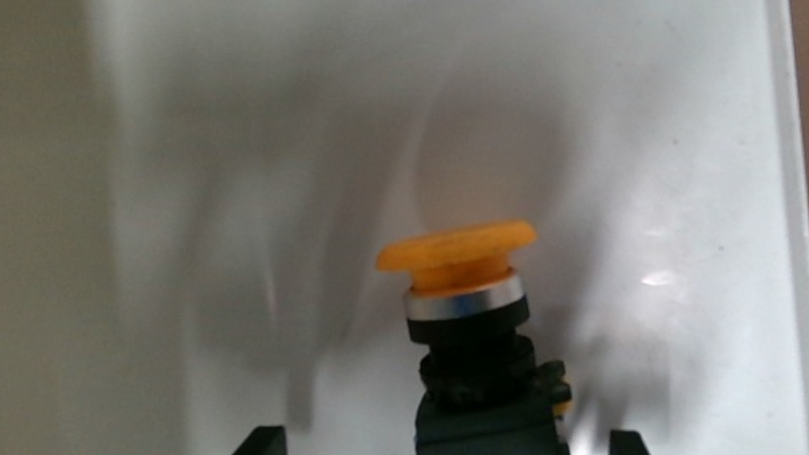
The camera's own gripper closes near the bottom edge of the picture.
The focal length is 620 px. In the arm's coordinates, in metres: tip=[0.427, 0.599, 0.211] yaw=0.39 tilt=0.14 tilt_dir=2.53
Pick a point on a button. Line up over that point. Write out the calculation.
Button: at (476, 400)
Spot straight below the gripper: (453, 450)
Gap right in the image ≈ 0.008 m
Gap up in the image ≈ 0.019 m
Image right, in the arm's axes = (cos(yaw), sin(yaw)) = (cos(0.39), sin(0.39)) = (0.925, 0.380)
Image up, in the arm's axes = (-sin(yaw), cos(yaw)) = (-0.380, 0.925)
Move = gap right * image right + gap up * image up = 0.008 * (0.925, 0.380) + 0.019 * (-0.380, 0.925) = (0.000, 0.021) m
Target = tip + move = (0.427, 0.599) + (0.000, 0.021) = (0.427, 0.620) m
Length of the move = sqrt(0.000^2 + 0.021^2) = 0.021 m
Lined up before moving (within 0.02 m)? 0.021 >= 0.02, so no
